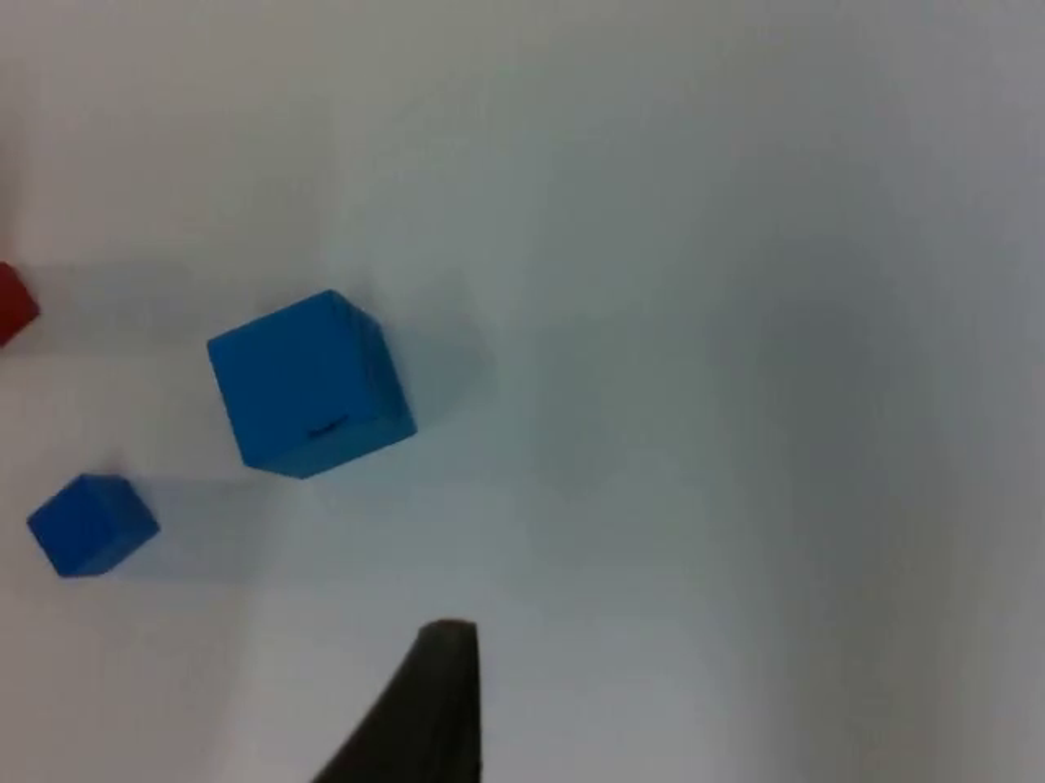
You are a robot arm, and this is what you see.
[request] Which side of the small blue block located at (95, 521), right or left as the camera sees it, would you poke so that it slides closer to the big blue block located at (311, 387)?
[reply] left
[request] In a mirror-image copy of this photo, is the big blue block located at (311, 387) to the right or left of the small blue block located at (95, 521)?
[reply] left
